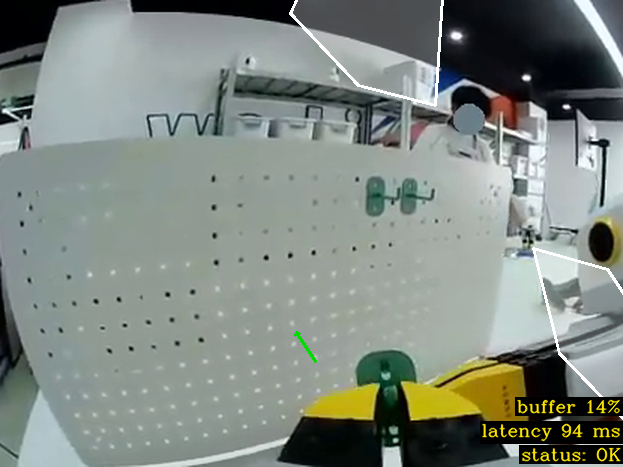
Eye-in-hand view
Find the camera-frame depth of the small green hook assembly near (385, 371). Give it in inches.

About 4.7 in.

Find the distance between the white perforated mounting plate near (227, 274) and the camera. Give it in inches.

About 11.9 in.

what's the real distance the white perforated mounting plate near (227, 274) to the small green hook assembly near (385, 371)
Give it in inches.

About 8.5 in.

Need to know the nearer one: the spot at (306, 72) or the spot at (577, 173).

The spot at (306, 72).

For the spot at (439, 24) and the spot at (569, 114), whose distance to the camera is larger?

The spot at (569, 114).

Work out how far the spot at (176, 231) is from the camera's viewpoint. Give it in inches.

About 10.8 in.

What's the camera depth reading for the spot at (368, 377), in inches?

About 4.7 in.

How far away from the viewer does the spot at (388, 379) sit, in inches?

About 4.6 in.

